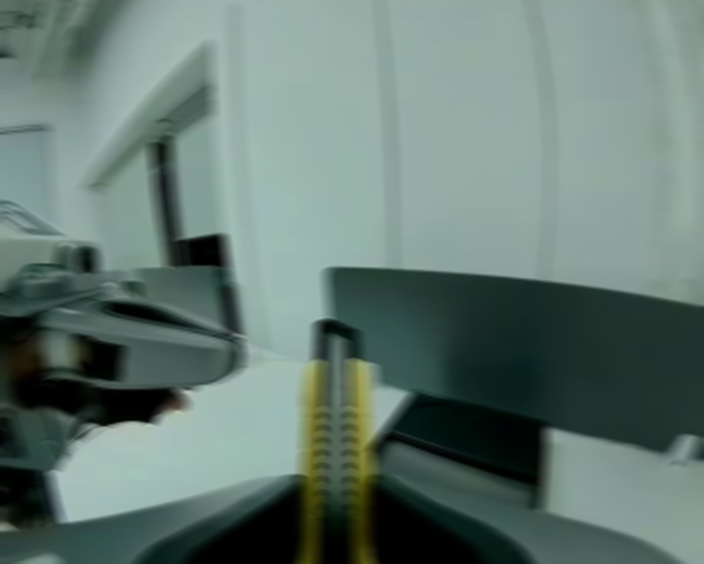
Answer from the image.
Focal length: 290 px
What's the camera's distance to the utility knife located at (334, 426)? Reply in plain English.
The estimated depth of the utility knife located at (334, 426) from the camera is 112 mm.
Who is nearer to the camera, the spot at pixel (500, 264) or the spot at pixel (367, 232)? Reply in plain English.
Of the spot at pixel (500, 264) and the spot at pixel (367, 232), the one in front from the camera's view is the spot at pixel (500, 264).
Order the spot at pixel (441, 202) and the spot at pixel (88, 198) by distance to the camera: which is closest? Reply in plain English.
Of the spot at pixel (88, 198) and the spot at pixel (441, 202), the one nearer the lens is the spot at pixel (441, 202).
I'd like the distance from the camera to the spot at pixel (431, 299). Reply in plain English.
The camera sees the spot at pixel (431, 299) at a depth of 476 mm.
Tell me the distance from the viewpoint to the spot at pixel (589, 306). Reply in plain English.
Relative to the camera, the spot at pixel (589, 306) sits at a depth of 343 mm.
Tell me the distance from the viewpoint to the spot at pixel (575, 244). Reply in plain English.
The spot at pixel (575, 244) appears at a camera distance of 446 mm.
